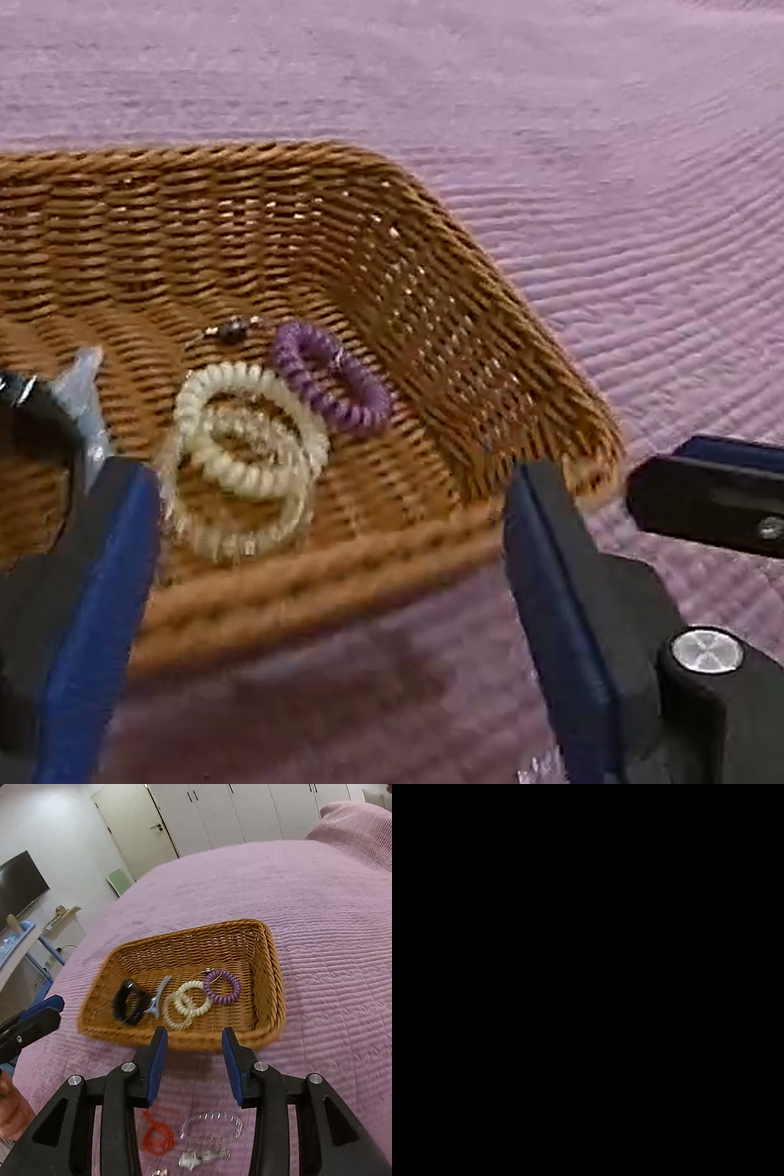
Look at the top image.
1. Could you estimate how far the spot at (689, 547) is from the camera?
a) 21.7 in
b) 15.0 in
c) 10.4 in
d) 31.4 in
b) 15.0 in
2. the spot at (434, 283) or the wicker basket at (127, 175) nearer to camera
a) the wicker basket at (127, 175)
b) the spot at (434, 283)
a) the wicker basket at (127, 175)
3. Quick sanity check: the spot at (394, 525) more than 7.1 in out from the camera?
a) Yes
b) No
a) Yes
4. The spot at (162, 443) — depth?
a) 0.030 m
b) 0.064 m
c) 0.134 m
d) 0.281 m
d) 0.281 m
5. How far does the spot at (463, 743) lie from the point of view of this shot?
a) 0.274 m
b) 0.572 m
a) 0.274 m
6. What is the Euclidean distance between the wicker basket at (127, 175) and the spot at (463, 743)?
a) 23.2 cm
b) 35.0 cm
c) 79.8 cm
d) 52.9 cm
a) 23.2 cm
